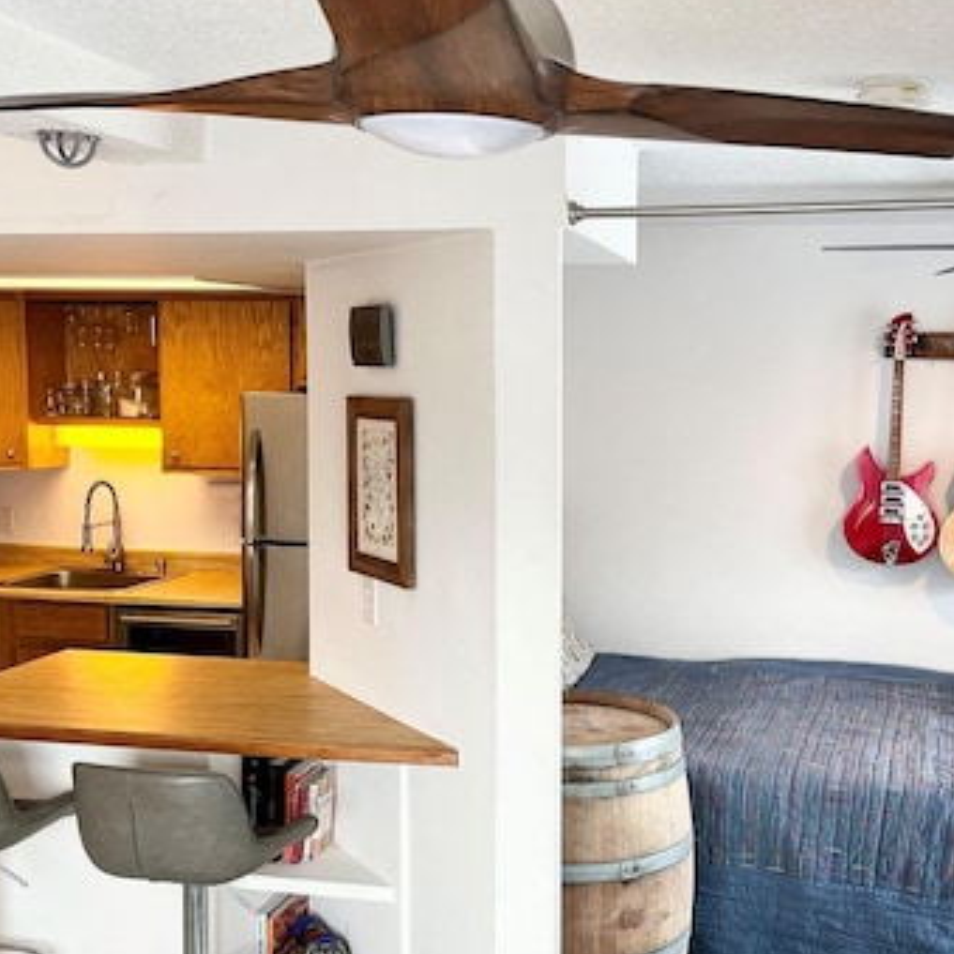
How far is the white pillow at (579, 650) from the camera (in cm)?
497.3
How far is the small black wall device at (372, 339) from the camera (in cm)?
323.0
